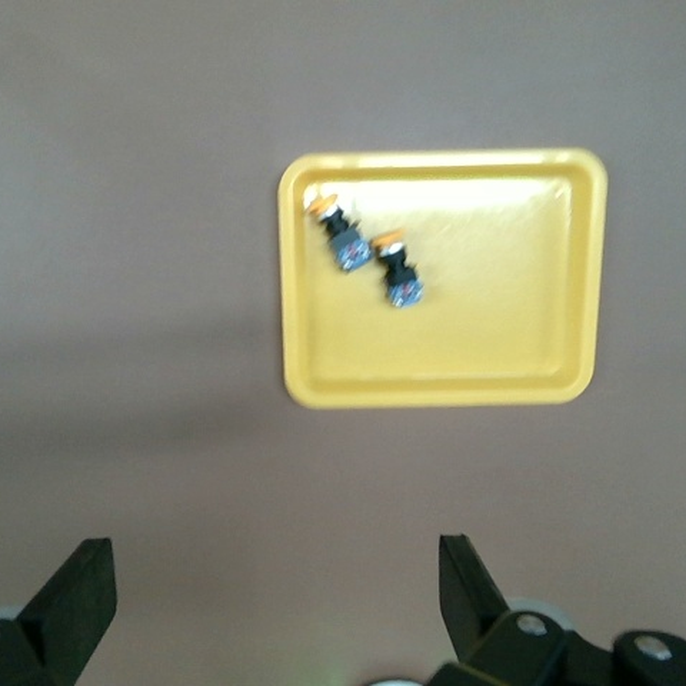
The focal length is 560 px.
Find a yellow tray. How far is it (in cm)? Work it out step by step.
Location: (502, 225)
Edge pixels: (282, 281), (599, 275)
Size in the image = √((599 - 282)² + (281 - 275)²) = 317 px
Real size ≈ 33.3 cm
Distance = focal length · real size / size in the image = 560 · 33.3 / 317 = 58.8 cm
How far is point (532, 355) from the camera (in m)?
0.614
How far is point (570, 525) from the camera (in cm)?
64.9
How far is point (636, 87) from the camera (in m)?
0.560
